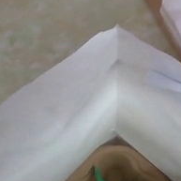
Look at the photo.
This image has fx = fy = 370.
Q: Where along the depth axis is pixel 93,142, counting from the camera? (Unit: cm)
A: 35.5 cm
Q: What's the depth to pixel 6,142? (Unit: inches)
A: 7.6 in
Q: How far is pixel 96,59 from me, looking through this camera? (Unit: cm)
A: 20.2 cm
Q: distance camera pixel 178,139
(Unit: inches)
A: 10.6 in
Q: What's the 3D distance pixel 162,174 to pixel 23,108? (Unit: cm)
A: 24.0 cm
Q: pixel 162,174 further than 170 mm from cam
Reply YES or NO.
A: YES
